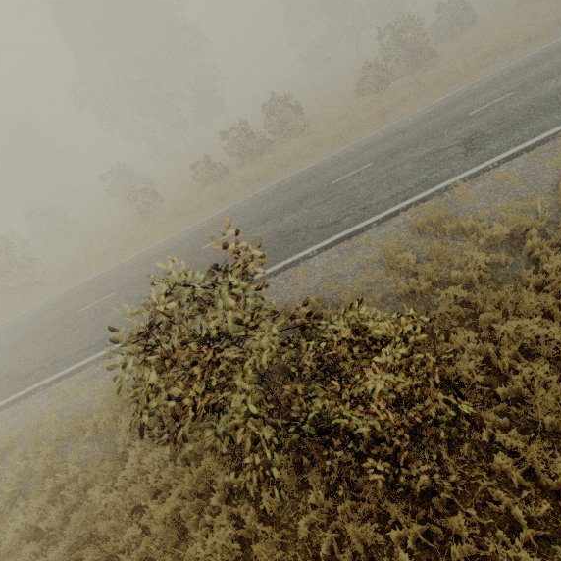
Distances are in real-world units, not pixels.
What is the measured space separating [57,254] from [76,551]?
2363 centimetres

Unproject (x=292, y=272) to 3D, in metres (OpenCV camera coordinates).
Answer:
(0.36, -0.26, 9.34)

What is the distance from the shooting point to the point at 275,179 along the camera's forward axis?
1657 cm

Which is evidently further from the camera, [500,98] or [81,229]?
[81,229]

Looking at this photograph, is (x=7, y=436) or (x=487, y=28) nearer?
(x=7, y=436)

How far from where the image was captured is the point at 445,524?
394 centimetres

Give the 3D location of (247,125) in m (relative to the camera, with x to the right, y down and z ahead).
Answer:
(-2.16, -10.20, 20.44)

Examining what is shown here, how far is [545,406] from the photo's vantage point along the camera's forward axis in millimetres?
4369

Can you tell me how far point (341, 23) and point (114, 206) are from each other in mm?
33386

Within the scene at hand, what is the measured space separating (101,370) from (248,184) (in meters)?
12.0

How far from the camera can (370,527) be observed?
4086 millimetres

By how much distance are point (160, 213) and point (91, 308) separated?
9813 millimetres

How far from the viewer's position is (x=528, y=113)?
10.5m

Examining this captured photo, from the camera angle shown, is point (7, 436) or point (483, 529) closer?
point (483, 529)

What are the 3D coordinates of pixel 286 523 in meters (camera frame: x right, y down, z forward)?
(0.09, 3.66, 4.77)

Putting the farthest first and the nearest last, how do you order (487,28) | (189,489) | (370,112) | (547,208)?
(487,28) → (370,112) → (547,208) → (189,489)

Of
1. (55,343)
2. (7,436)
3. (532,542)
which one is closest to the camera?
(532,542)

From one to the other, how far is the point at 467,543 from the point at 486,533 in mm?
272

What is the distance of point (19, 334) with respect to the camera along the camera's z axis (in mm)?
13716

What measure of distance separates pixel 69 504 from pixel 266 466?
4.46 meters

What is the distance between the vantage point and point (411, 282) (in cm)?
696

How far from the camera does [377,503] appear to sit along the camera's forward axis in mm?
4468

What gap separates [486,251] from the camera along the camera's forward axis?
7.01 metres
